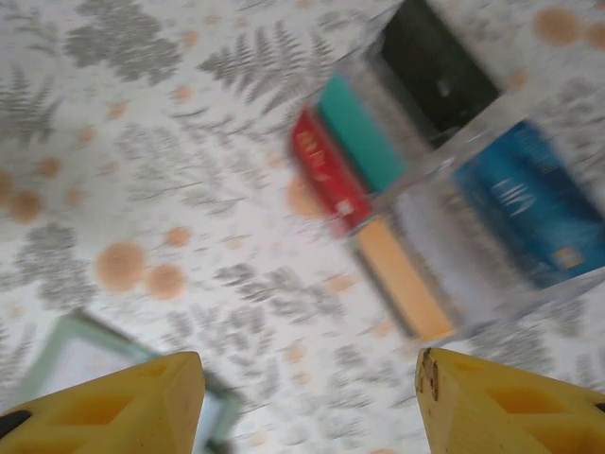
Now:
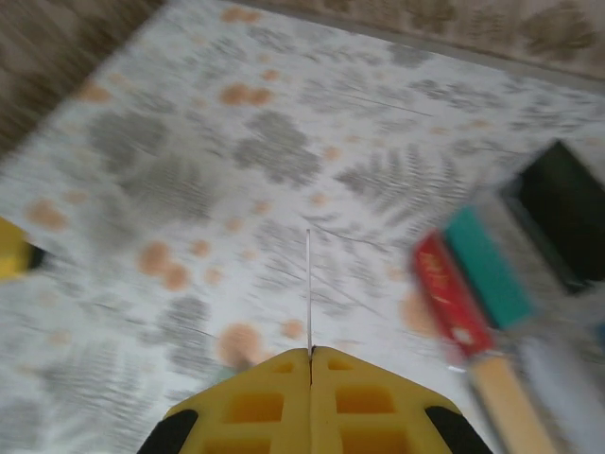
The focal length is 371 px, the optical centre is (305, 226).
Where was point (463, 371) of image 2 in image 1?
[348, 240]
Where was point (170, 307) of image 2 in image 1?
[28, 241]
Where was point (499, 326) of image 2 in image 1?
[376, 191]
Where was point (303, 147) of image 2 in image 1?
[155, 33]
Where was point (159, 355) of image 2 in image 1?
[27, 295]
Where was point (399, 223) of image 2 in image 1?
[273, 109]
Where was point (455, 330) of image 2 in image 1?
[337, 205]
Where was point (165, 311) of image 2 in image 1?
[23, 247]
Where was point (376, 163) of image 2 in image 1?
[241, 45]
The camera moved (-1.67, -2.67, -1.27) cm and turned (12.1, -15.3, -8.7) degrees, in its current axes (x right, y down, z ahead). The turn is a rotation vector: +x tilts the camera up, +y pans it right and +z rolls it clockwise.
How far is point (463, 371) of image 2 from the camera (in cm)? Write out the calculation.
Match in image 1: (348, 240)
Lens distortion: small
Corrected for the turn = (348, 240) rotated by (-12.1, 15.3, 8.7) degrees = (448, 340)
Parallax in y = 340 - 371 = -31 px
Pixels from centre = 340 - 226 = 114 px
Depth = (focal length * move down - pixels from centre * move ahead) / parallax = (371 * (-2.67) - 114 * (-1.27)) / (-31) = (-990.57 - (-144.78)) / (-31) = -845.79 / (-31) = 27.3 cm
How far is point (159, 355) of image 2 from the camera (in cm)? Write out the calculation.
Match in image 1: (27, 295)
Lens distortion: small
Corrected for the turn = (27, 295) rotated by (-12.1, 15.3, 8.7) degrees = (138, 331)
Parallax in y = 331 - 355 = -24 px
Pixels from centre = 331 - 226 = 105 px
Depth = (focal length * move down - pixels from centre * move ahead) / parallax = (371 * (-2.67) - 105 * (-1.27)) / (-24) = (-990.57 - (-133.35)) / (-24) = -857.22 / (-24) = 35.7 cm
